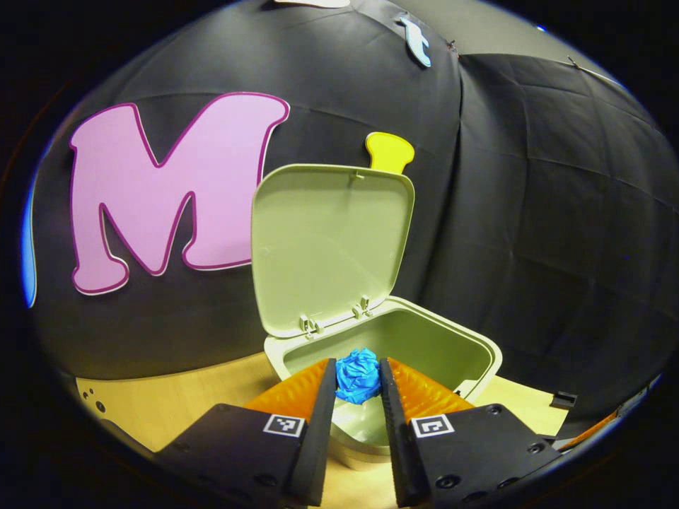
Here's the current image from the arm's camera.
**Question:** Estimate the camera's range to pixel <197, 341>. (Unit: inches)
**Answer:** That's 13.9 inches.

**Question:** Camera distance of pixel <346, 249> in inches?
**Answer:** Roughly 9.6 inches from the viewpoint.

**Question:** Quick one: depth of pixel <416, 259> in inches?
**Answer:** Depth: 28.8 inches.

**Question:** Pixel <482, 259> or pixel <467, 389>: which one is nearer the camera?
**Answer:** Pixel <467, 389> is the nearer one.

